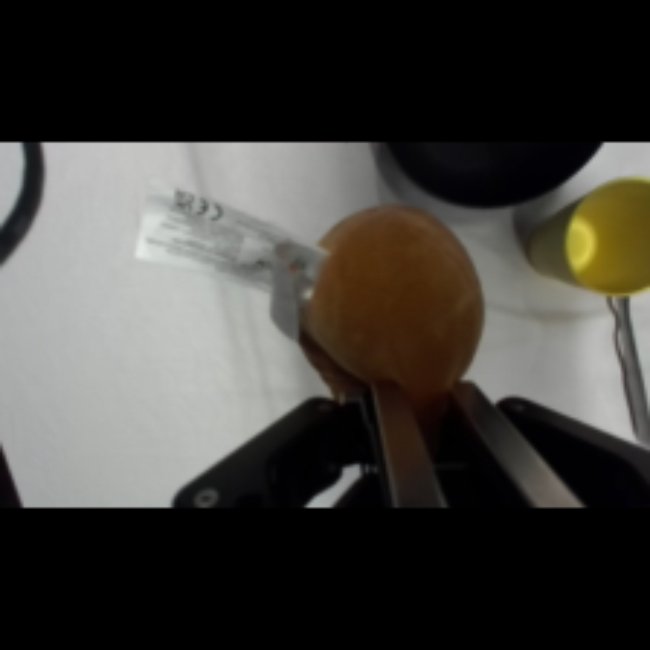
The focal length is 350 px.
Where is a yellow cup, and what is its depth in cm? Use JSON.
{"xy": [602, 242], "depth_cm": 30.4}
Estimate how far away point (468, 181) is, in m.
0.308
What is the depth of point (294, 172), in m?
0.330
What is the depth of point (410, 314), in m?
0.121
